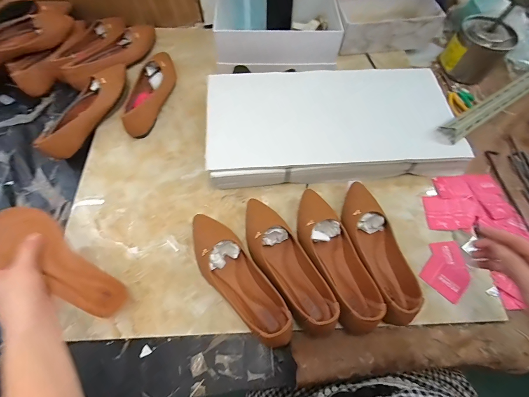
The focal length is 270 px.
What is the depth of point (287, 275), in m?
0.43
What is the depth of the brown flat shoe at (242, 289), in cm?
46.5
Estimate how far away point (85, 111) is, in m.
0.57
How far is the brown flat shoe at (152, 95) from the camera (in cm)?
62.7
